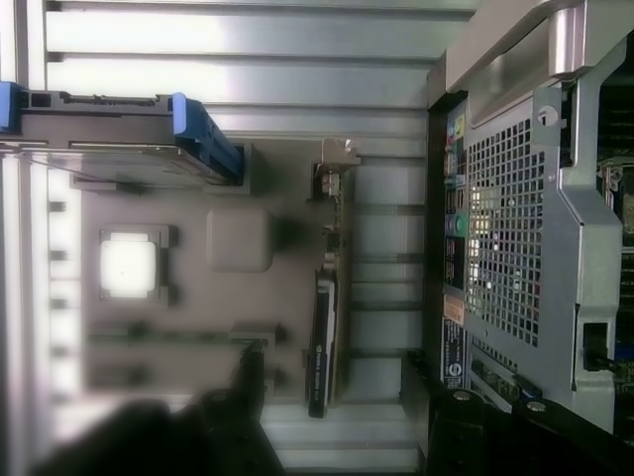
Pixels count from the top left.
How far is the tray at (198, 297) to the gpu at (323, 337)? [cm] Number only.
12.3

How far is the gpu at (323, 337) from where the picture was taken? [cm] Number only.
24.0

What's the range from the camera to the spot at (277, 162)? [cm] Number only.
30.9

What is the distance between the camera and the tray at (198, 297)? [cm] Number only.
31.3

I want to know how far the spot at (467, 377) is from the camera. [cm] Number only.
29.6

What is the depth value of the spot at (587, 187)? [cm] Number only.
16.5

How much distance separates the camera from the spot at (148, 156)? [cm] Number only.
17.1

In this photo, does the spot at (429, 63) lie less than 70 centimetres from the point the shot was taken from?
Yes.

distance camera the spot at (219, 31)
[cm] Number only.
31.1

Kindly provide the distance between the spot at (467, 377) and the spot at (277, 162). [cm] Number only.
22.2

